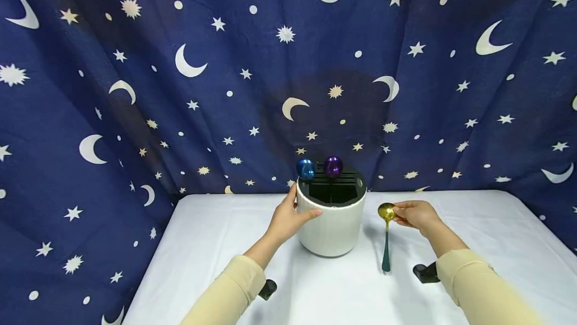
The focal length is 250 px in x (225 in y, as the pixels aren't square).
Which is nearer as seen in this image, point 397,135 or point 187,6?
point 187,6

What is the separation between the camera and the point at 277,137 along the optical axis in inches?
24.94

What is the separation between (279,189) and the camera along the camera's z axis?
0.789 meters

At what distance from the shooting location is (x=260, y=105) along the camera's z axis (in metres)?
0.577

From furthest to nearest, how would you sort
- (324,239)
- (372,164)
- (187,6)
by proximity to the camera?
(372,164), (324,239), (187,6)

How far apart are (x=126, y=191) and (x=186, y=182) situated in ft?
0.805

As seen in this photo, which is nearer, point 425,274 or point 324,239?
point 425,274

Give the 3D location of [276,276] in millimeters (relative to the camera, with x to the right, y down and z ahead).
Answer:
(-29, 292, 602)

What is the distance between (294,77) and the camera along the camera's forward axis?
50.8 centimetres

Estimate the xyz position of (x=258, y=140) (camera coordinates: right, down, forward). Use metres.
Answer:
(-0.077, -0.064, 0.648)

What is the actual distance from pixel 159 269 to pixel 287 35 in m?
0.660

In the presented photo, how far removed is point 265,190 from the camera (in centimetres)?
79.1

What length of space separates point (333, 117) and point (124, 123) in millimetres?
509

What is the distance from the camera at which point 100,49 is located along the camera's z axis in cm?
49.5

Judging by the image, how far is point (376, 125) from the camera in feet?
1.979

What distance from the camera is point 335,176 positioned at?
547mm

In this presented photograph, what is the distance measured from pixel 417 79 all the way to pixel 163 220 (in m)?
0.744

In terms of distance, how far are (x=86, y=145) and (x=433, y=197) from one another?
867 mm

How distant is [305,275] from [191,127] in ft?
1.553

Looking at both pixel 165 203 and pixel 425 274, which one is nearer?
pixel 425 274

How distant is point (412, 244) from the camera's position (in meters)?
0.675

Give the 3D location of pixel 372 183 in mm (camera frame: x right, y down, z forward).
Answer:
(244, 69, 771)

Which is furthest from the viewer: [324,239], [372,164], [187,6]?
[372,164]
